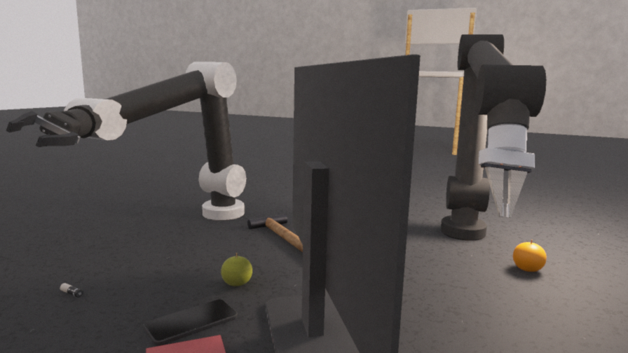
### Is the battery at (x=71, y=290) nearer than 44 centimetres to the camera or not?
No

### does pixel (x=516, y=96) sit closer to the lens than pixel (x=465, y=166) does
Yes

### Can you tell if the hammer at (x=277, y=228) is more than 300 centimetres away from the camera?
No

